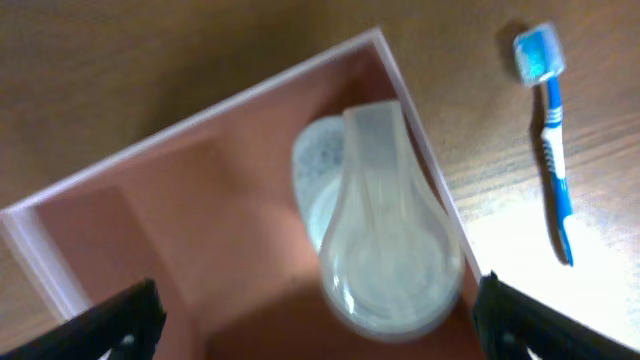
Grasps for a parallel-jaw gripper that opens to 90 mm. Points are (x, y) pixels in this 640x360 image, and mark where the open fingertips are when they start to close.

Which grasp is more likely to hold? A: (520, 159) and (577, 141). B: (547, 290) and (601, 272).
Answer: A

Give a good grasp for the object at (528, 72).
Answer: [[531, 161], [569, 147]]

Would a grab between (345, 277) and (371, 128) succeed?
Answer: No

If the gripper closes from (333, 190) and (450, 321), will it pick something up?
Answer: No

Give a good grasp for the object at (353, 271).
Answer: [[292, 265], [440, 169]]

